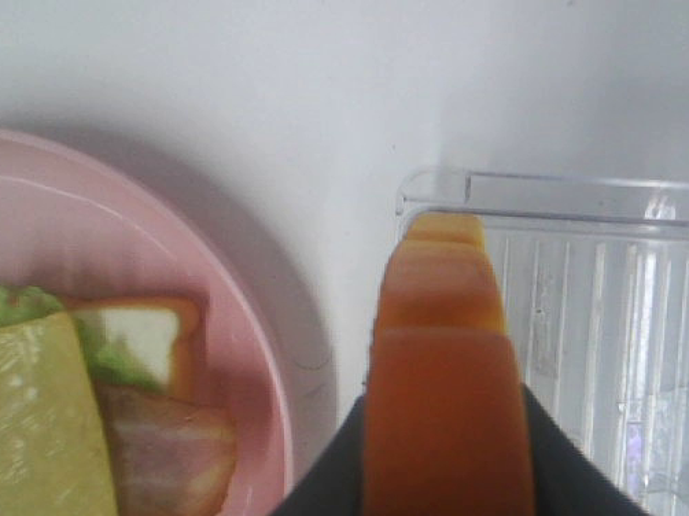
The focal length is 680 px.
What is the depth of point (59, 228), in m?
0.241
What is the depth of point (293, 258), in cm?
24.8
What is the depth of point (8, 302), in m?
0.223
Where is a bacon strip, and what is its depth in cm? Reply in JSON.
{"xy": [172, 446], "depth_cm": 22.3}
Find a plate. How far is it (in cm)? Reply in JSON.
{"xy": [80, 231], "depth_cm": 24.1}
